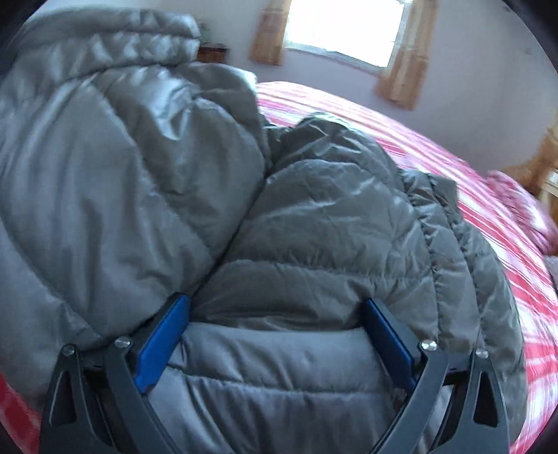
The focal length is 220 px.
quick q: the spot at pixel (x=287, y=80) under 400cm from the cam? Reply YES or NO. YES
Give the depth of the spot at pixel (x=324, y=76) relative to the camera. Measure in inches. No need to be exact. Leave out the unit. 65
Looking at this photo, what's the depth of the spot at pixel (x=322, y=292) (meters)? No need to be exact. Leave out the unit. 0.10
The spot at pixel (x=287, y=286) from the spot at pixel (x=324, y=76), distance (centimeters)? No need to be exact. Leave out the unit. 215
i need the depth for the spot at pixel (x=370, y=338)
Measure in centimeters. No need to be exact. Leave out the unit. 9
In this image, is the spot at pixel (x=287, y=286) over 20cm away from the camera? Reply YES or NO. NO
